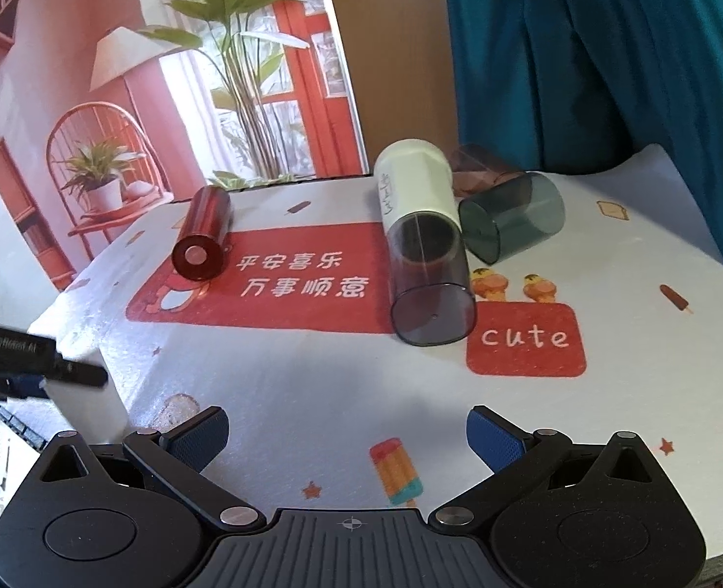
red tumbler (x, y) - (203, 235)
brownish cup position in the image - (473, 169)
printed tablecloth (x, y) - (316, 382)
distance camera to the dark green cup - 12 inches
